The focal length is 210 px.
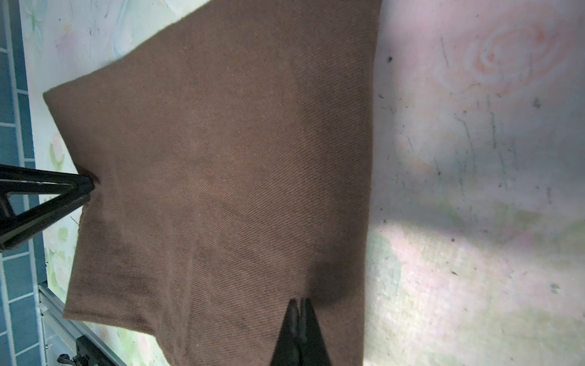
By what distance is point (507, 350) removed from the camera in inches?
4.53

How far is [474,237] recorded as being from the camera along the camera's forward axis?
116mm

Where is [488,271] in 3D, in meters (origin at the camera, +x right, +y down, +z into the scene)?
(0.108, 0.044, 0.115)

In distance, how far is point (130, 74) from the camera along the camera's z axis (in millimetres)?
177

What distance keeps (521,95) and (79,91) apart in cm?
35.0

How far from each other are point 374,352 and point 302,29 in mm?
198

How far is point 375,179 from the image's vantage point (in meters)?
0.135

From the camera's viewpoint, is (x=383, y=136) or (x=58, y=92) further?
(x=58, y=92)

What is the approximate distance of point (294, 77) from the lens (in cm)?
10.7

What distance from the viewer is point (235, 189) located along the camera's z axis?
126 mm

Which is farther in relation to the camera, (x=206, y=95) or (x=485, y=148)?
(x=206, y=95)

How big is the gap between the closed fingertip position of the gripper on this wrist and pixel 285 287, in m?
0.026

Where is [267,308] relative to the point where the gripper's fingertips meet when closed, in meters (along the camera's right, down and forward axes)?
(-0.016, 0.017, 0.030)

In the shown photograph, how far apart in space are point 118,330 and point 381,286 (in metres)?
0.410

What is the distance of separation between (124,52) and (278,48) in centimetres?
24.0

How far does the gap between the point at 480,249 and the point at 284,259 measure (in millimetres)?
111

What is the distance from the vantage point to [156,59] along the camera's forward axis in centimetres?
15.6

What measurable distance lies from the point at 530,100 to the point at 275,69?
0.128 m

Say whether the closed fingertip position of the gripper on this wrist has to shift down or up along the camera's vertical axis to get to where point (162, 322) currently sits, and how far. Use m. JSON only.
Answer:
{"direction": "down", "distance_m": 0.060}

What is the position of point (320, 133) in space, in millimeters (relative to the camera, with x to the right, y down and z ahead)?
(14, -27, 109)

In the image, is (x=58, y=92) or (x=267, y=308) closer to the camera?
(x=267, y=308)

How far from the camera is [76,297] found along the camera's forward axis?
0.716ft

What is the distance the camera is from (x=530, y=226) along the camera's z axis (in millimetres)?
106

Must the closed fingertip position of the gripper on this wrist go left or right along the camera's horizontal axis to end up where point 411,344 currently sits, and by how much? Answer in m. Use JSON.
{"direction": "right", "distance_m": 0.078}

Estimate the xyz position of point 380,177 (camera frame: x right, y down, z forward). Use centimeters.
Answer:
(5.5, -0.6, 13.3)
